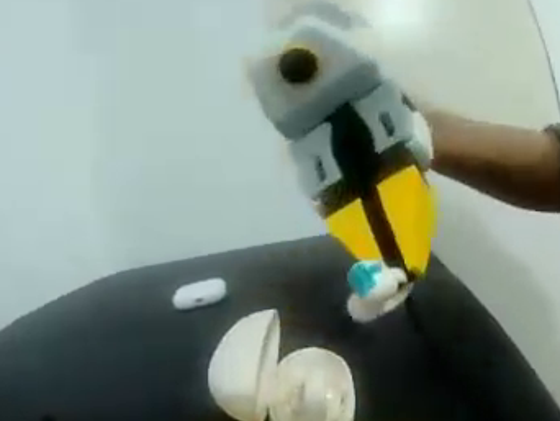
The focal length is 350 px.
The spare white case located at (198, 294) sits 14.0 inches from the camera.
The open charging case located at (310, 403) lies at roughly 3.6 inches from the camera.
The depth at pixel (149, 126) is 28.8 inches.
Looking through the camera, the earphone located at (374, 289) is about 4.9 inches away.
